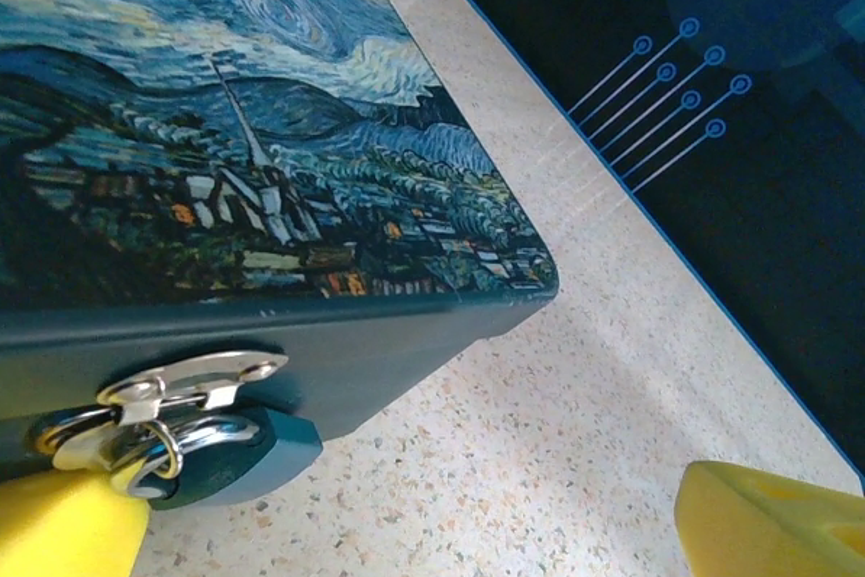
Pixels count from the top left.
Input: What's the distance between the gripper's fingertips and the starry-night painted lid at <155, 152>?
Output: Approximately 2.5 inches.
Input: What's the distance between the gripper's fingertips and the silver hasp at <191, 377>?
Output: Approximately 1.7 inches.
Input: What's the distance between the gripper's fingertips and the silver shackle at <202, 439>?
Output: Approximately 1.3 inches.
